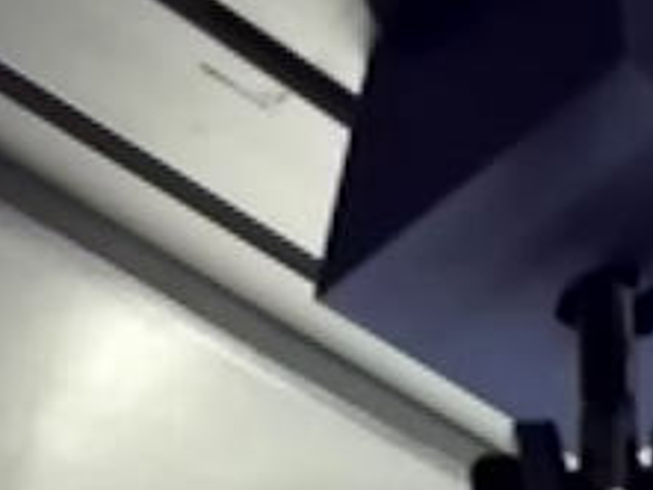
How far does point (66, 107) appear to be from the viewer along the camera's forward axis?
0.280 metres

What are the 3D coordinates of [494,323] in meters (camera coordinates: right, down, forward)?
(0.029, 0.014, 0.197)

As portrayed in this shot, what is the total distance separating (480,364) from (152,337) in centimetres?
13.3

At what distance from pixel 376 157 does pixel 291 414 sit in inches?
5.46

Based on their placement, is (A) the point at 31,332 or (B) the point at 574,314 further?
(A) the point at 31,332

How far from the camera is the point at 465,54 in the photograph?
0.201 meters

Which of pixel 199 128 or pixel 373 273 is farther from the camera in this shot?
pixel 199 128

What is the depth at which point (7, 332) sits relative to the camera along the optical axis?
321mm

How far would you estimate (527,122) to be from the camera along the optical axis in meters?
0.168

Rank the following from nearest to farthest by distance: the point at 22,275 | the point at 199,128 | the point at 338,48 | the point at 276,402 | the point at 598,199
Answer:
the point at 598,199 → the point at 338,48 → the point at 199,128 → the point at 22,275 → the point at 276,402

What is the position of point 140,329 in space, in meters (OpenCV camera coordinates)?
(-0.052, 0.023, 0.311)

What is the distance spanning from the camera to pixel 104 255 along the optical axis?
29.5cm

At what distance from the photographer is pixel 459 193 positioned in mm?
178

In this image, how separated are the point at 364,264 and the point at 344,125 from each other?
3.12 inches

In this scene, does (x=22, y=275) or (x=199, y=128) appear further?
(x=22, y=275)

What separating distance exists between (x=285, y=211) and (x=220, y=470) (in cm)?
11.1

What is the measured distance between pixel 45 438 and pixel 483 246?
0.726 feet

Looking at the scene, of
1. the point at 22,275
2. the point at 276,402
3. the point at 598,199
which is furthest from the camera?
the point at 276,402

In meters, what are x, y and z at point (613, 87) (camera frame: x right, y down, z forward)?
(0.041, -0.023, 0.159)

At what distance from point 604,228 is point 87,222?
0.160m

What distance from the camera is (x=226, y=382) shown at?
0.323 m

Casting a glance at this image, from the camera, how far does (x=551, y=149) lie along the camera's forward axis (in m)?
0.168

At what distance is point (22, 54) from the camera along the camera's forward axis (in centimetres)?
26.1
